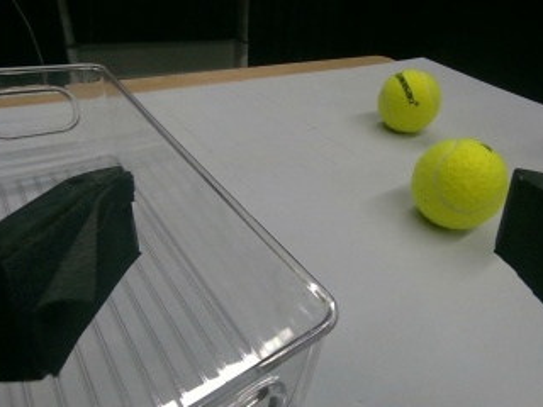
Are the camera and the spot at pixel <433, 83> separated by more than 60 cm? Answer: nope
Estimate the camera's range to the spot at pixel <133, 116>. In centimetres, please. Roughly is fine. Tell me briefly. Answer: 23 cm from the camera.
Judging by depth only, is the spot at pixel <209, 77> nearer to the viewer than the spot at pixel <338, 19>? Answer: yep
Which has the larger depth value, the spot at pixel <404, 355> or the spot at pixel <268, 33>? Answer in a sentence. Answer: It's the spot at pixel <268, 33>.
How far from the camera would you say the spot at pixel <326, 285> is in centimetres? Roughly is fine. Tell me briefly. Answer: 22 cm.
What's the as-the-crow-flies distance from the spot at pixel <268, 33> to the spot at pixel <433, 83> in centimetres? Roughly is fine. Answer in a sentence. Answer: The distance is about 150 cm.
